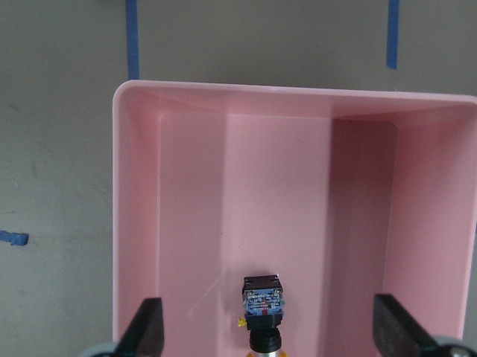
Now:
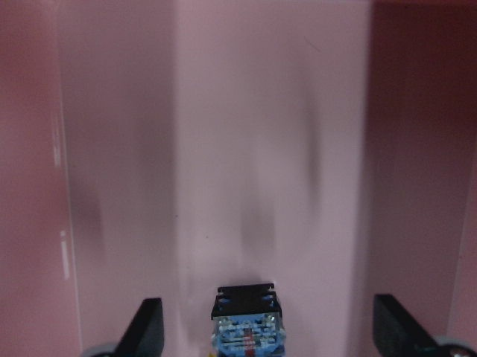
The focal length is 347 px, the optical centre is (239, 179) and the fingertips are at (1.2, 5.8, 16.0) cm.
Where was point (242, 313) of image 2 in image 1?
[261, 288]
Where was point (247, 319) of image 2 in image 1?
[264, 292]
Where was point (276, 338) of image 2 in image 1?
[280, 303]
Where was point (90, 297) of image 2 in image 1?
[166, 282]
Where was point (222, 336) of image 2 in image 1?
[249, 302]
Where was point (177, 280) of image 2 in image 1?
[220, 272]
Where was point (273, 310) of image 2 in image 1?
[278, 286]
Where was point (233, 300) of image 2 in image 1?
[254, 282]
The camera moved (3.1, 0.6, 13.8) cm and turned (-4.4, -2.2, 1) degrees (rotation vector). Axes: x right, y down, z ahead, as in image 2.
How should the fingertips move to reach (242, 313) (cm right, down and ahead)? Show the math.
In image 1: (261, 288)
Lens distortion: small
Without the rotation = (261, 288) rotated by (4.4, 2.2, -1) degrees = (275, 259)
Parallax in y = 259 - 313 = -54 px
Pixels from centre = 259 - 179 = 80 px
Depth = (focal length × move down - pixels from centre × move ahead) / parallax = (347 × 0.6 - 80 × 13.8) / (-54) = (208.2 - 1104) / (-54) = -895.8 / (-54) = 16.6 cm
Right of the camera = (x - centre x) × depth / focal length = (242 - 239) × 16.6 / 347 = 0.1 cm
Down from the camera = (y - centre y) × depth / focal length = (313 - 179) × 16.6 / 347 = 6.4 cm
Offset = (right, down, depth) - fingertips = (0.1, 6.4, 16.6) - (1.2, 5.8, 16.0) = (-1.1, 0.6, 0.6) cm
Is that point where the fingertips would close? yes
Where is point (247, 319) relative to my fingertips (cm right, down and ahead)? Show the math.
In image 1: (264, 292)
Lens distortion: small
Without the rotation = (264, 292) rotated by (4.4, 2.2, -1) degrees = (278, 263)
Parallax in y = 263 - 319 = -56 px
Pixels from centre = 263 - 179 = 84 px
Depth = (focal length × move down - pixels from centre × move ahead) / parallax = (347 × 0.6 - 84 × 13.8) / (-56) = (208.2 - 1159.2) / (-56) = -951 / (-56) = 17.0 cm
Right of the camera = (x - centre x) × depth / focal length = (247 - 239) × 17.0 / 347 = 0.4 cm
Down from the camera = (y - centre y) × depth / focal length = (319 - 179) × 17.0 / 347 = 6.9 cm
Offset = (right, down, depth) - fingertips = (0.4, 6.9, 17.0) - (1.2, 5.8, 16.0) = (-0.8, 1.1, 1.0) cm
Is that point where the fingertips would close? maybe
